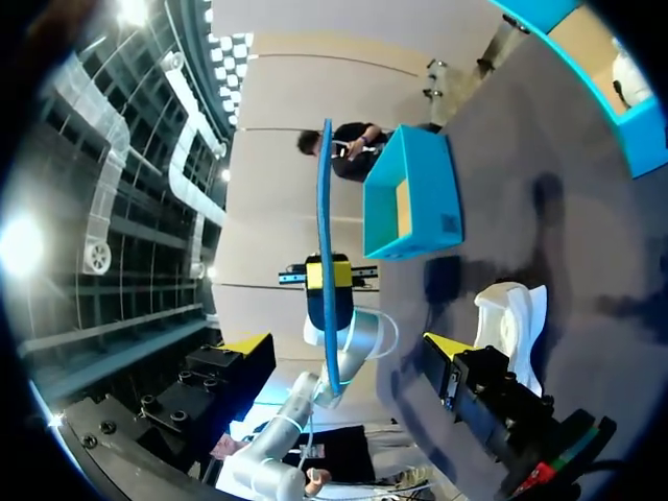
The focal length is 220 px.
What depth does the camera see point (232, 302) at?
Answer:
160.5cm from the camera.
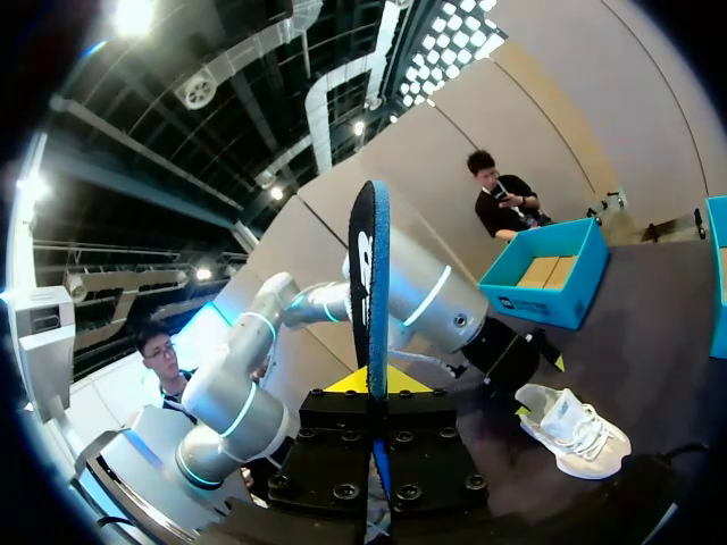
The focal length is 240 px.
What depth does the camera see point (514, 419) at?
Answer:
41.7cm from the camera.
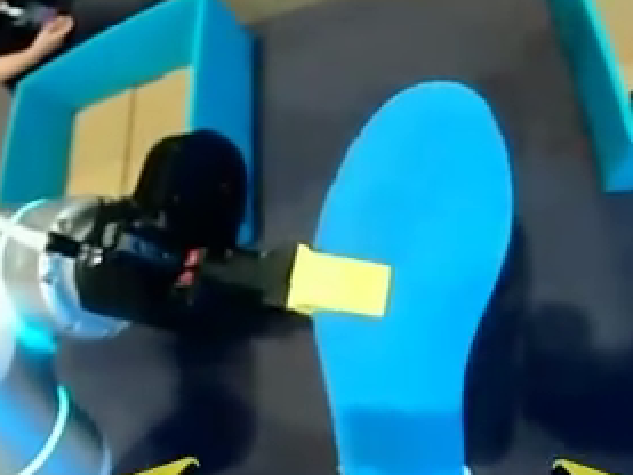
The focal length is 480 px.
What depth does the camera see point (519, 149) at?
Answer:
49.7cm from the camera.
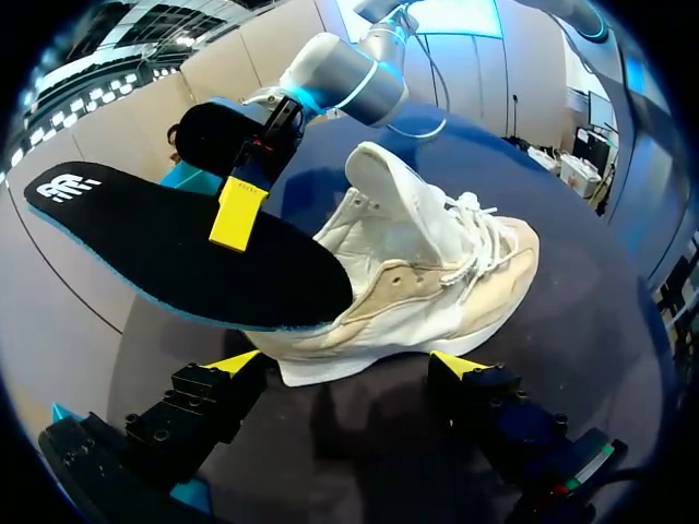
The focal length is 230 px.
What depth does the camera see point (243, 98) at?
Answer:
171.3cm from the camera.
